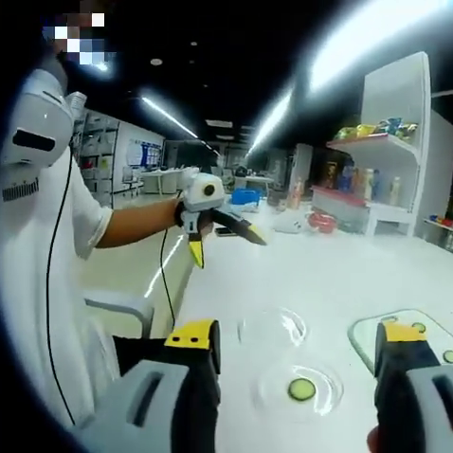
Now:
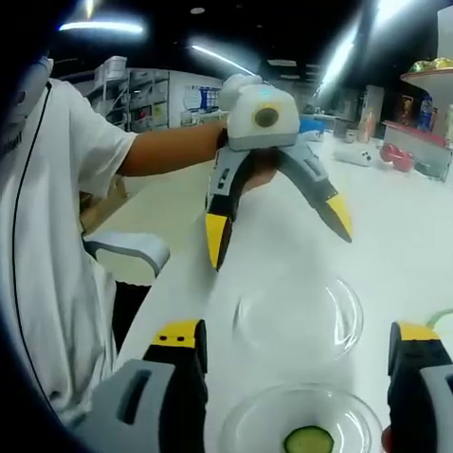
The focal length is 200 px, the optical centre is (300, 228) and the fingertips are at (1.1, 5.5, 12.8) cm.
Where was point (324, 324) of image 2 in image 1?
[285, 332]
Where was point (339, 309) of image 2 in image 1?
[291, 324]
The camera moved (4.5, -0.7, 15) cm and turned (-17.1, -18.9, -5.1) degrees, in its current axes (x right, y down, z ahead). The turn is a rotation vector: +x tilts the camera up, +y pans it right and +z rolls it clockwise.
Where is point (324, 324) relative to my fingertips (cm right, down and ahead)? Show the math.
Same point in image 1: (285, 332)
Lens distortion: too large to triangulate
Depth: about 16.0 cm
Right of the camera: about 2.1 cm
Down from the camera: about 8.4 cm
From the fingertips = (right, down, depth) - fingertips = (2.1, 8.4, 16.0) - (1.1, 5.5, 12.8) = (1.0, 2.9, 3.2) cm
Between the fingers? no
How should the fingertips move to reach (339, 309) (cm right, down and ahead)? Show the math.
Same point in image 1: (291, 324)
Lens distortion: too large to triangulate
Depth: about 17.4 cm
Right of the camera: about 3.7 cm
Down from the camera: about 7.6 cm
From the fingertips = (right, down, depth) - fingertips = (3.7, 7.6, 17.4) - (1.1, 5.5, 12.8) = (2.6, 2.1, 4.6) cm
Between the fingers? no
